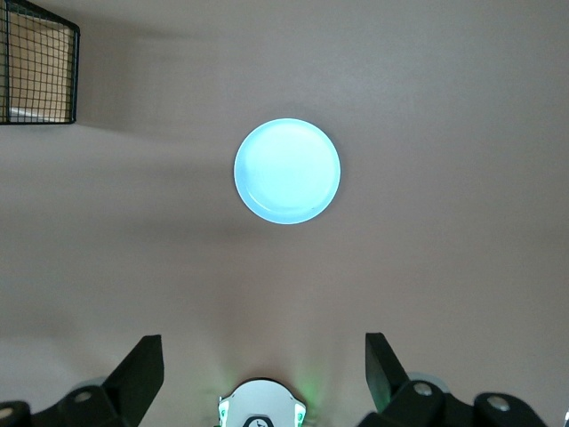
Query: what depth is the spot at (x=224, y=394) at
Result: approximately 747 millimeters
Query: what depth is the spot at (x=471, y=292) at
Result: approximately 672 millimeters
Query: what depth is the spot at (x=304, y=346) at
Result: approximately 710 millimeters
